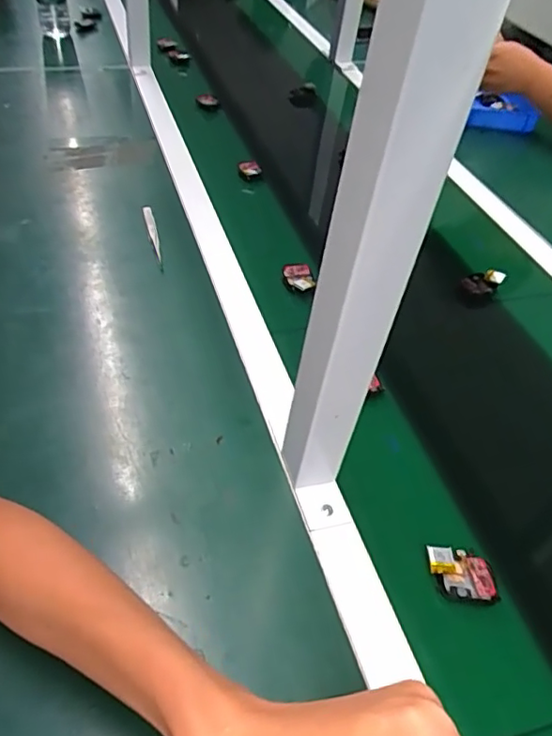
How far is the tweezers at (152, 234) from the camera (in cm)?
72.7
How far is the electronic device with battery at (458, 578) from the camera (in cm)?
44.4
